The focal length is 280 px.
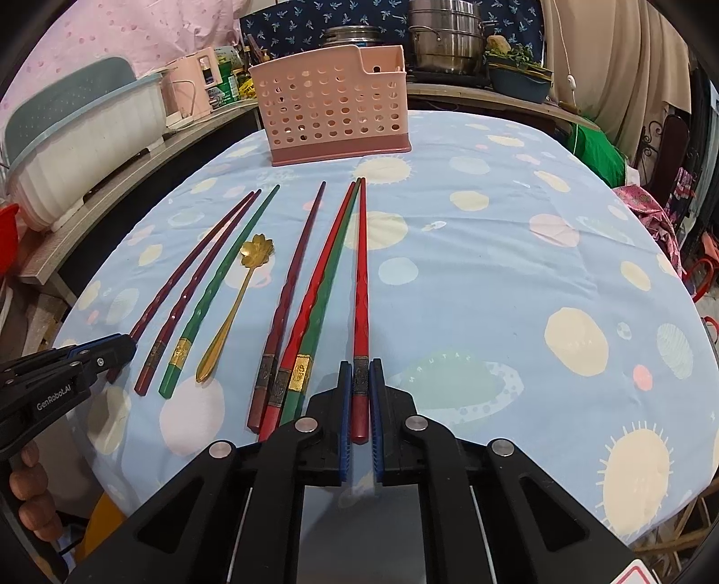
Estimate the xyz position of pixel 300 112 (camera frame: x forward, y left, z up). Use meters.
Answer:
(0.271, 0.073, 0.225)

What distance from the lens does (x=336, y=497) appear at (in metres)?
0.092

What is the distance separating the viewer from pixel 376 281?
0.167 metres

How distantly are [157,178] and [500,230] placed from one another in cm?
78.3

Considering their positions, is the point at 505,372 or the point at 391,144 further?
the point at 391,144

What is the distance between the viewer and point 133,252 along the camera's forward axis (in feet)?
0.802

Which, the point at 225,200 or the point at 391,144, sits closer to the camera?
the point at 225,200

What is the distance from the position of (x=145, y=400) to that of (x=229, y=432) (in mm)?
70

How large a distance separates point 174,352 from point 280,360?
0.076 metres

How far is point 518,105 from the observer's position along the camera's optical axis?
1.834 ft

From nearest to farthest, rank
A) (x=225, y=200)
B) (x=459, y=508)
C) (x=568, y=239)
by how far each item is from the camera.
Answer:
(x=459, y=508), (x=568, y=239), (x=225, y=200)

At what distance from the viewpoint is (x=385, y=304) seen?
155 mm

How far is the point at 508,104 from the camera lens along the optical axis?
0.567 m

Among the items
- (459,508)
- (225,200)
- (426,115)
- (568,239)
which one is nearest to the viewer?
(459,508)

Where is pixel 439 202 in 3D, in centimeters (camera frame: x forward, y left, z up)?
(22.0, -6.6, 8.4)

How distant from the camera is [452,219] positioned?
202 mm

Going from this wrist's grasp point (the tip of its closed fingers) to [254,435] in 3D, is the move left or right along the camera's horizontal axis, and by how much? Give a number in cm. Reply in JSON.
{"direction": "left", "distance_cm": 5.1}

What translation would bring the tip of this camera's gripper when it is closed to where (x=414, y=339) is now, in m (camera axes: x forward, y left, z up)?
(0.009, -0.026, 0.017)

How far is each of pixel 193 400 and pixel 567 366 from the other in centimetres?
20.1

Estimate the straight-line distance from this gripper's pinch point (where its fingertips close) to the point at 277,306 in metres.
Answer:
0.071

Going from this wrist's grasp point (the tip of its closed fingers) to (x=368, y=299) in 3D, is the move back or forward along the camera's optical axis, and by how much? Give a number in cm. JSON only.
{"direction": "forward", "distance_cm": 3.0}

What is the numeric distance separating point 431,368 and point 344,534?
0.085 metres

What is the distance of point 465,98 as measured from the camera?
590mm

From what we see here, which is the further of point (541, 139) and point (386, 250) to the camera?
point (541, 139)

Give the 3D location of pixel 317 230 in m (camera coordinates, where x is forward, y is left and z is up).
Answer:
(0.211, 0.034, 0.056)

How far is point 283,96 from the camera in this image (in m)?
0.255
